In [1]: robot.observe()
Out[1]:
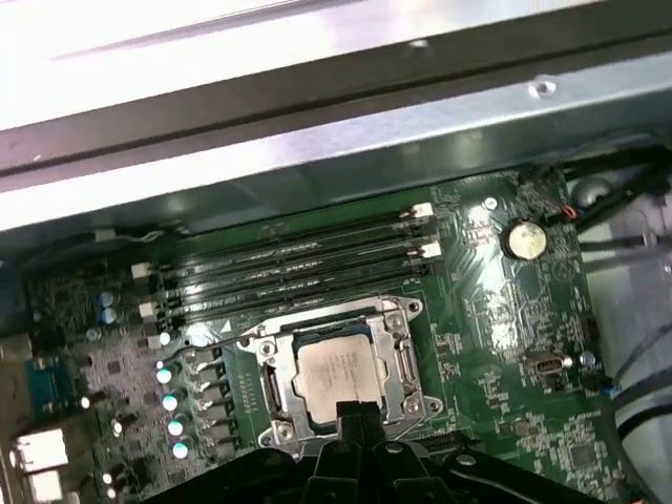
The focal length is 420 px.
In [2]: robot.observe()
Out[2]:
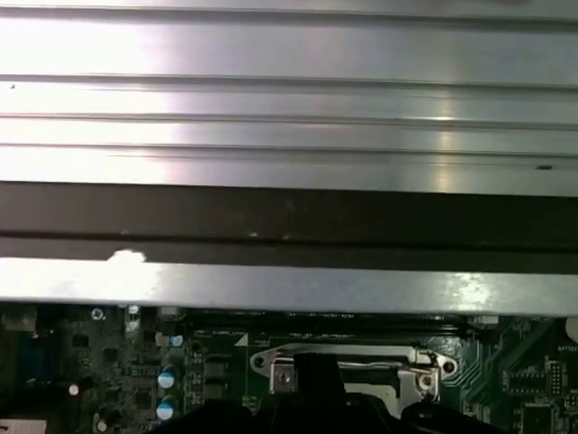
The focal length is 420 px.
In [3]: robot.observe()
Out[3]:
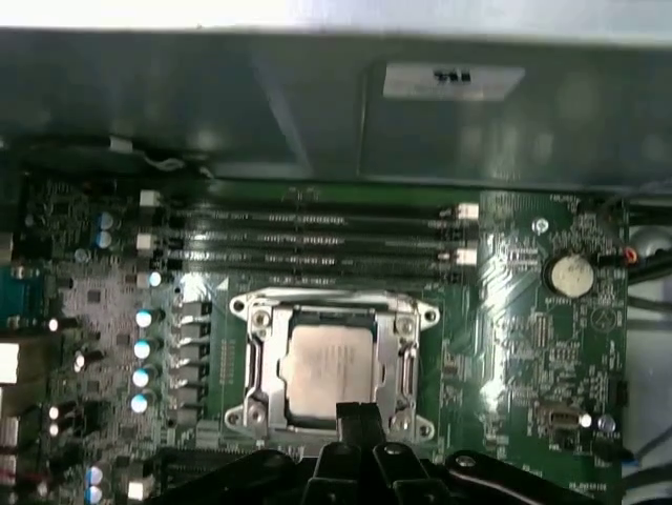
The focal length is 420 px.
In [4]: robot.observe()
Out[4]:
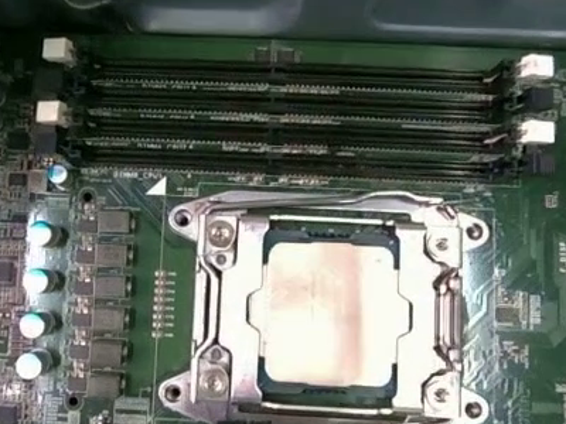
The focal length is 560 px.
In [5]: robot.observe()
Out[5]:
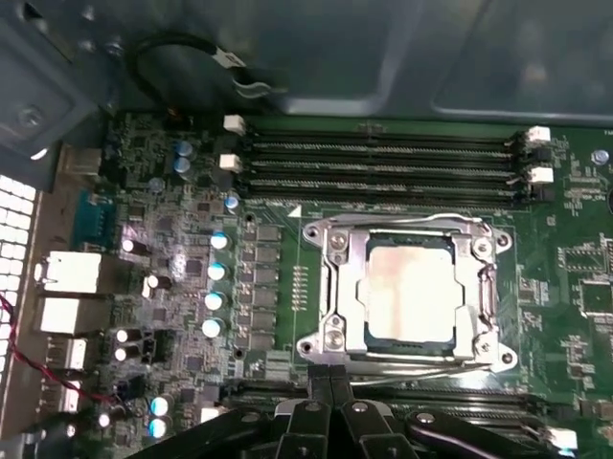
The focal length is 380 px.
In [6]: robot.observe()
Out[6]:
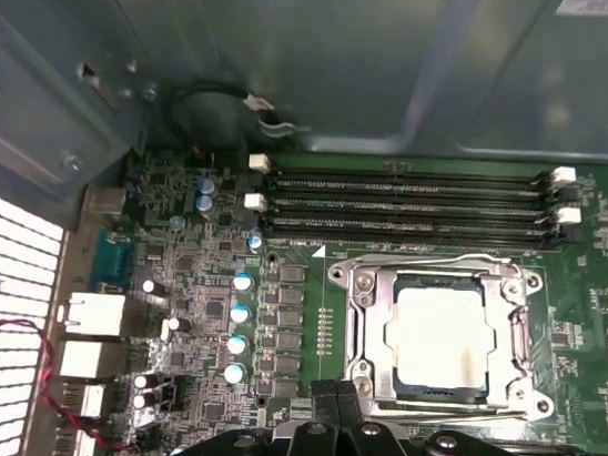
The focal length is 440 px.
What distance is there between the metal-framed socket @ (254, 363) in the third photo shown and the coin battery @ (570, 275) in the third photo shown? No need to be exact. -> That's roughly 0.16 meters.
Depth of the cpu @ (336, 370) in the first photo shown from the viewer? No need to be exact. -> Around 0.22 meters.
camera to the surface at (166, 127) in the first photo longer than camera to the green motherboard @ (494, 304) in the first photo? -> No.
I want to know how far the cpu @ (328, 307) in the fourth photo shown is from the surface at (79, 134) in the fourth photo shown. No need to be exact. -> It comes to 0.10 meters.
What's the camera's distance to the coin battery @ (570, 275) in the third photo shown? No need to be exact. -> I'd say 0.20 meters.
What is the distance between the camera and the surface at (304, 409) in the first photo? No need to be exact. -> Estimated at 0.22 meters.
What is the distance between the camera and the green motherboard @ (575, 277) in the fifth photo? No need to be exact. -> It's roughly 0.18 meters from the lens.
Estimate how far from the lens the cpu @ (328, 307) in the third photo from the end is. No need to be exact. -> Its depth is about 0.17 meters.
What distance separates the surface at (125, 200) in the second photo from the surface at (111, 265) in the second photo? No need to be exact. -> roughly 0.01 meters
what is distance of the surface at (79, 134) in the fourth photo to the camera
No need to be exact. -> About 0.17 meters from the camera.
